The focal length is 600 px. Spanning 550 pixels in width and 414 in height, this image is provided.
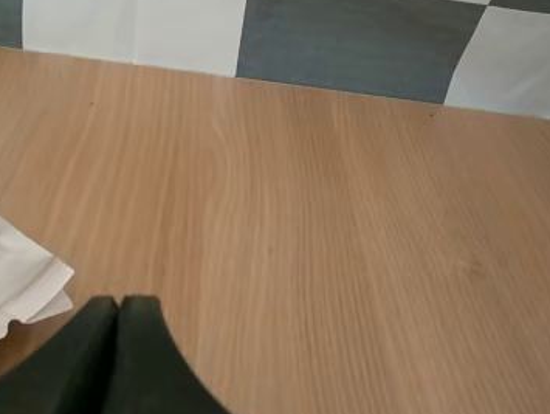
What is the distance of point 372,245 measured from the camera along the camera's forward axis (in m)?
0.325

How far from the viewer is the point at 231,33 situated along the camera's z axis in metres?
0.420

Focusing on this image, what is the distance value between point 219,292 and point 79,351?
0.192 metres

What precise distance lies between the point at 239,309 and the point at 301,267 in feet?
0.144

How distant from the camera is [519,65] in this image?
440 mm

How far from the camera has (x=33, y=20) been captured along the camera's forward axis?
39.9 centimetres

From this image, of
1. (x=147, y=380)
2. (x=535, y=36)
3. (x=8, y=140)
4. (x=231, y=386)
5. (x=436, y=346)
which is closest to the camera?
(x=147, y=380)

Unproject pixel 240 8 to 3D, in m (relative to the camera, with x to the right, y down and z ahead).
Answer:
(-0.024, -0.138, 0.410)

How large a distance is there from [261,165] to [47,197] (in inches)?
4.97

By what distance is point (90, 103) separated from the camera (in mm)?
373

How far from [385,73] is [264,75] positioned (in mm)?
87

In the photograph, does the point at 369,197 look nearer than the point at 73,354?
No

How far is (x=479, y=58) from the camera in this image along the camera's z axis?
435 mm

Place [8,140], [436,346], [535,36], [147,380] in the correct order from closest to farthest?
1. [147,380]
2. [436,346]
3. [8,140]
4. [535,36]

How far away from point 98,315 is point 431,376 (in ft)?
0.650

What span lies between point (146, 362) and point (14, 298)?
141 mm

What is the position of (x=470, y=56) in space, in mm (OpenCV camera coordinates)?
(136, -106, 435)

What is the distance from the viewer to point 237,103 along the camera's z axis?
1.340ft

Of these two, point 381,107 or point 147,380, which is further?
point 381,107

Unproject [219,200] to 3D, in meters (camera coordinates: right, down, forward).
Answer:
(-0.031, -0.004, 0.327)

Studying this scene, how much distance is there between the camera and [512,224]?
14.38 inches

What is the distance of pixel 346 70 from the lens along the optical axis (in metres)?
0.439
